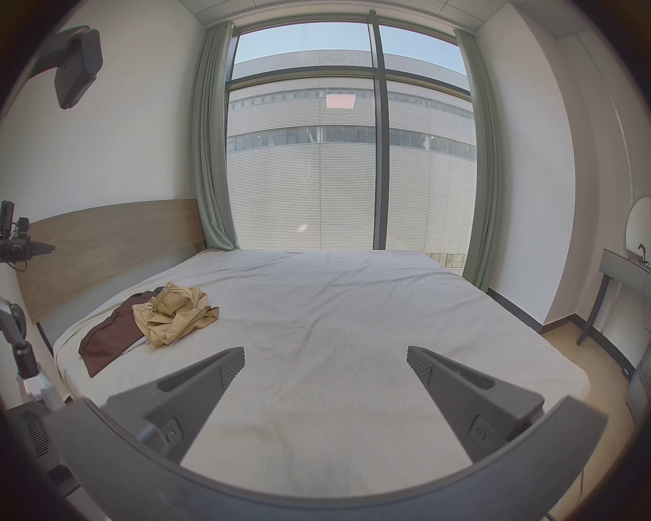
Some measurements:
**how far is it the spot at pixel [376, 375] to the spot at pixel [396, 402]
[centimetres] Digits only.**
7.6

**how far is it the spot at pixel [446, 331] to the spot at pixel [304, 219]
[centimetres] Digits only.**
134.3

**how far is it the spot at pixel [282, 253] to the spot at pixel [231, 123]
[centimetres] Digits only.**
131.8

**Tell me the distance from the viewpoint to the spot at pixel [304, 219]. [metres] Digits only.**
1.532

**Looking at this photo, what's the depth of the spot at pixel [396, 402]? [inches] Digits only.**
10.8

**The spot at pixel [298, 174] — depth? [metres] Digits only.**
1.417

